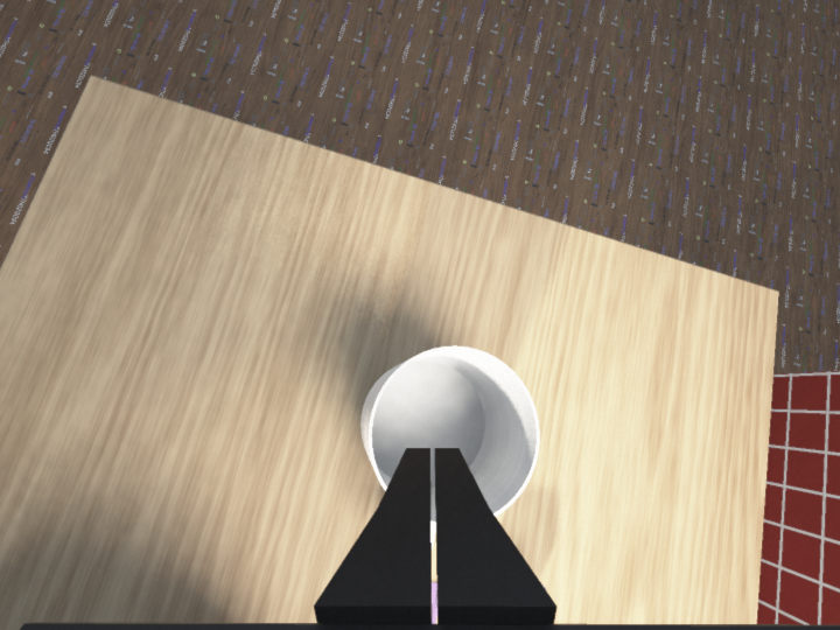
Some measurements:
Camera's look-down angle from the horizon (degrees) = 76
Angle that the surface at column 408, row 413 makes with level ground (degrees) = 0
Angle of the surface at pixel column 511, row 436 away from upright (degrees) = 0
